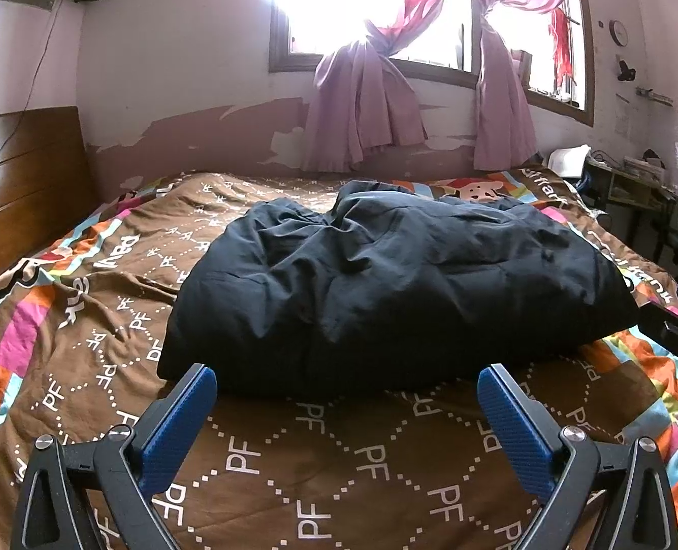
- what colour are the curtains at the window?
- pink
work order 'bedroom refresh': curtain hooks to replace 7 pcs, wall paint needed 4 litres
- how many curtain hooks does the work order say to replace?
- 7 pcs
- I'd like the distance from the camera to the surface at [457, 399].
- Estimated at 25.2 cm.
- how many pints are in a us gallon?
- 8 pints
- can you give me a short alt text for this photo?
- a puffy dark bundle of fabric lies on a bed with a patterned cover, with a robot gripper in front and a window behind.
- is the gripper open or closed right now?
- open
